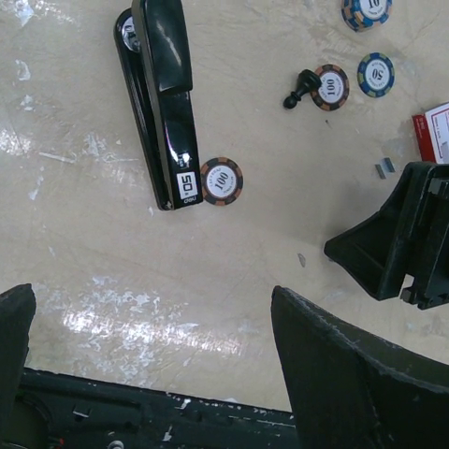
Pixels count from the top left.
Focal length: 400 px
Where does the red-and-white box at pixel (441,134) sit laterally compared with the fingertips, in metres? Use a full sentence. The lateral shift required before the jaws line up with the red-and-white box at pixel (441,134) is 0.261 metres right.
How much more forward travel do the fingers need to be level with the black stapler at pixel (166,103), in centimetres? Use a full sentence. The forward distance from the fingertips along the approach axis to the black stapler at pixel (166,103) is 15.5 centimetres.
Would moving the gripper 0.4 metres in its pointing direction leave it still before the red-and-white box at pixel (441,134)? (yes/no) No
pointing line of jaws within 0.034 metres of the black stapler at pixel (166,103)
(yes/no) Yes
